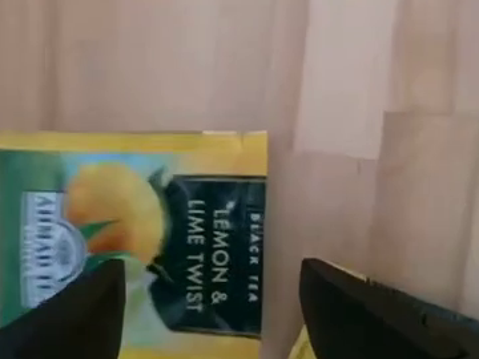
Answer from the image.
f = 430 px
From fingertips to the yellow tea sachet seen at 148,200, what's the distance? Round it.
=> 0.03 metres away.
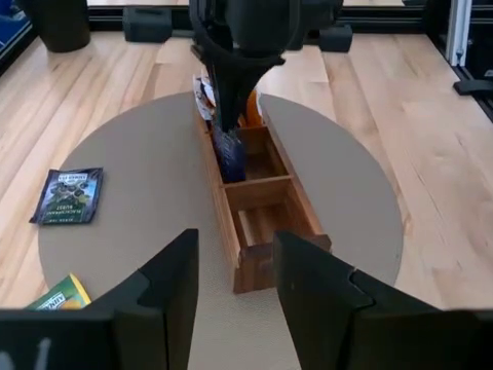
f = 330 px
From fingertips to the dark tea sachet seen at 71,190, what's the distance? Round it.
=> 0.30 metres away.
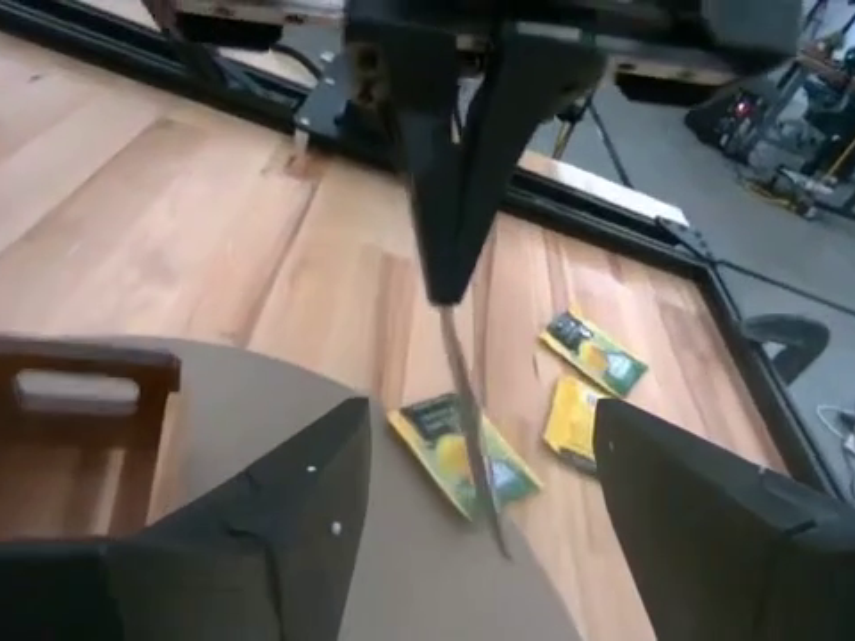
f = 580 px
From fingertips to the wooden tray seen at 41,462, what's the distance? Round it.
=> 0.21 metres away.
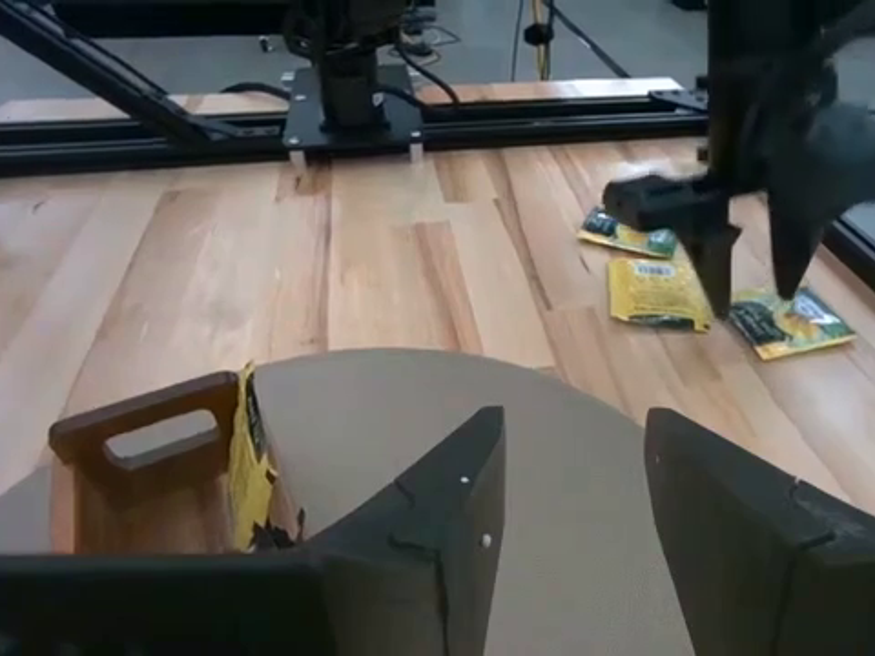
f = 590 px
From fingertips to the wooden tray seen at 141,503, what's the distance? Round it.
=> 0.24 metres away.
